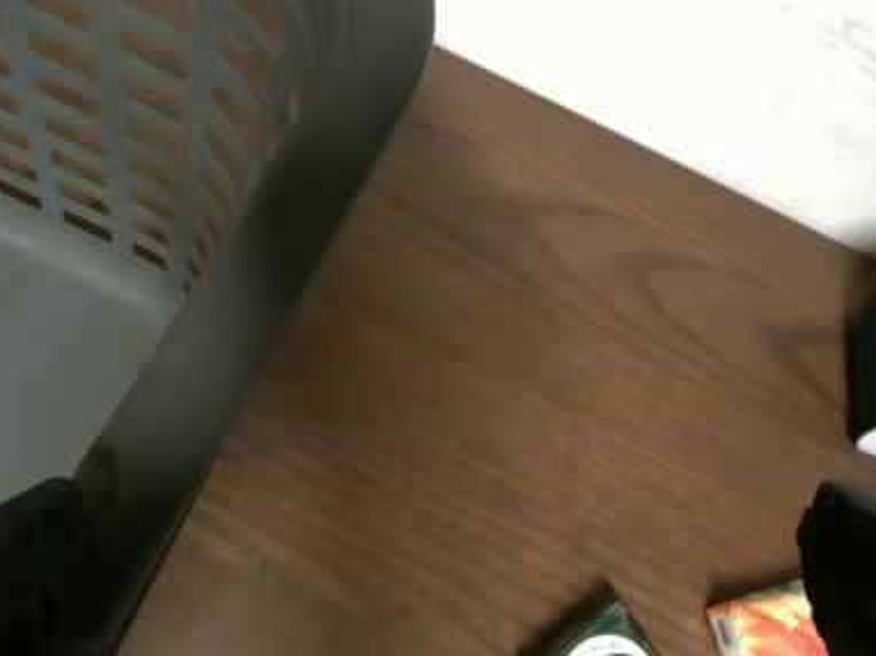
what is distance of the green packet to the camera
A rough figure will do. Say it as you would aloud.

thirty-six centimetres

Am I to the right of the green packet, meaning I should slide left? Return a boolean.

false

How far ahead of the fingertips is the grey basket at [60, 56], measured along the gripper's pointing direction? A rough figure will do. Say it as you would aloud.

nineteen centimetres

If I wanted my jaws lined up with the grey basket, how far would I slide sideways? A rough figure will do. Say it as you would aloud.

thirteen centimetres to the left

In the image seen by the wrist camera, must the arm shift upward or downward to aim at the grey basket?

up

